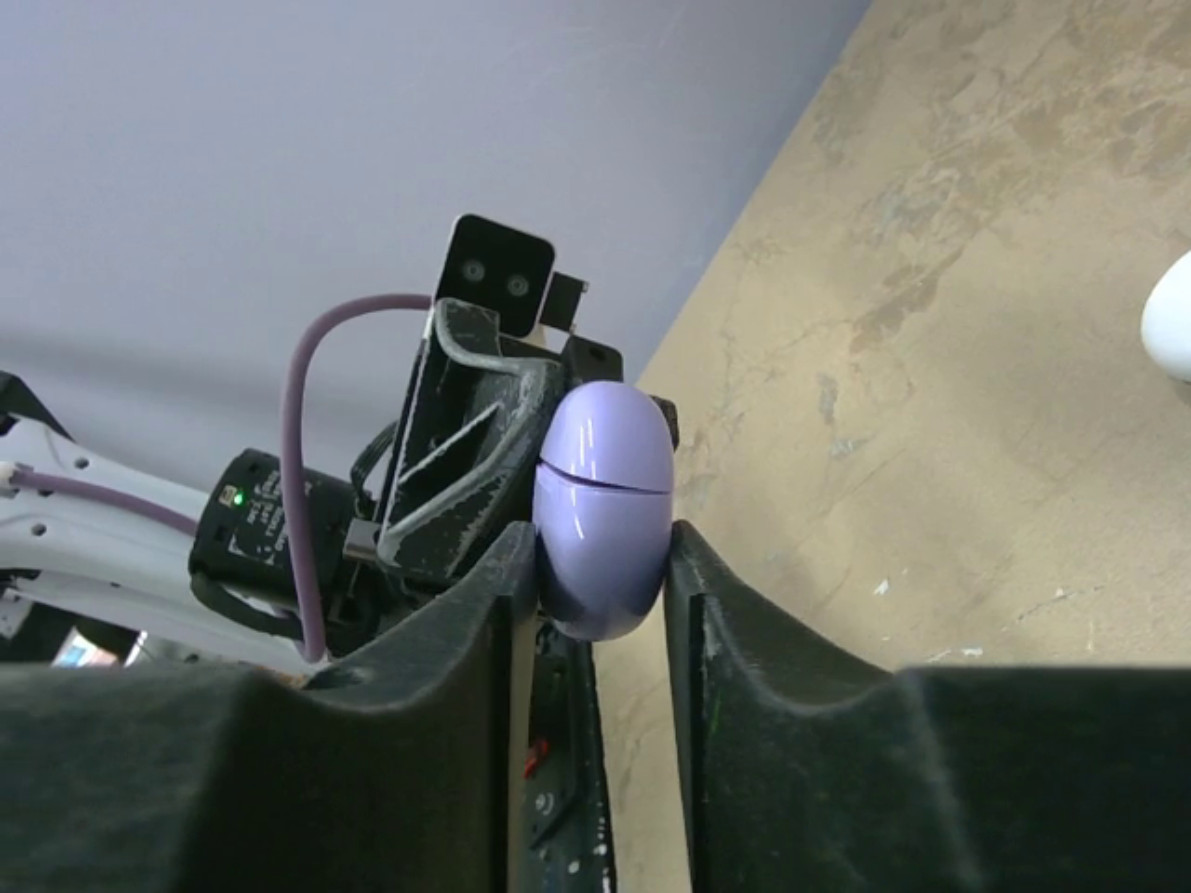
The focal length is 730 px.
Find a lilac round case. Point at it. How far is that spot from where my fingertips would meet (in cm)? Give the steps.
Where the fingertips would meet: pixel (602, 534), depth ≈ 15.0 cm
Lilac round case: pixel (605, 469), depth ≈ 12.4 cm
Ahead = object depth − fingertip depth = 12.4 − 15.0 = -2.6 cm
Right of the fingertips ≈ 0.1 cm
Down from the fingertips ≈ -1.4 cm
Distance = √(ahead² + right² + down²) = √((-2.6)² + 0.1² + (-1.4)²) = 3.0 cm
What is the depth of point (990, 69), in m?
0.382
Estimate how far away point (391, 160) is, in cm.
62.4
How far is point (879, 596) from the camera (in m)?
0.307
